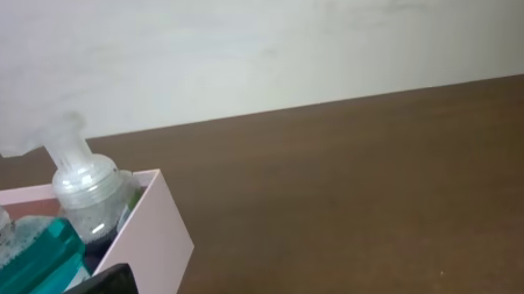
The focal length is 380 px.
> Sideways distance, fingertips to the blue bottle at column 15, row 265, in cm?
14.8 cm to the left.
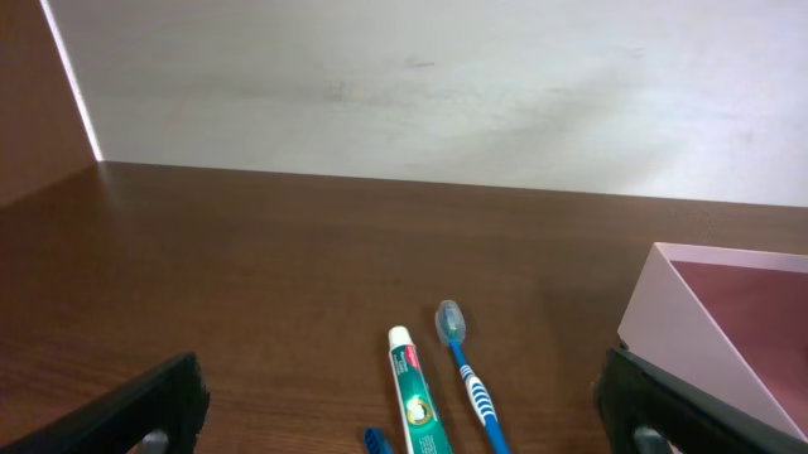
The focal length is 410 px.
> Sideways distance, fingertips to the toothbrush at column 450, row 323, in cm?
3.7 cm to the right.
